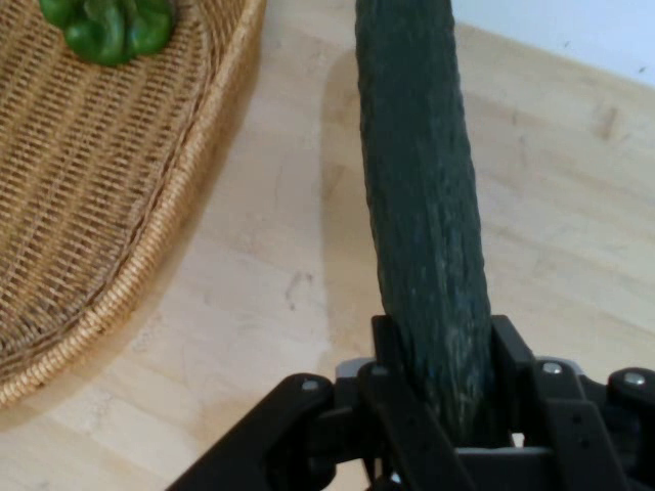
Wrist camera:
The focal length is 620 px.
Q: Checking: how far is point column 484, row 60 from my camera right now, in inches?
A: 14.3 inches
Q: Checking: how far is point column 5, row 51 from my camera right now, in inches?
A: 15.1 inches
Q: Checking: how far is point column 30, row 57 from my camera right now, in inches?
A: 15.0 inches
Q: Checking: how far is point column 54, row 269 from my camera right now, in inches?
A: 13.2 inches
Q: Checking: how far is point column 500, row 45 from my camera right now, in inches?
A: 14.4 inches
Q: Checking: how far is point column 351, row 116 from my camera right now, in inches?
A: 14.1 inches
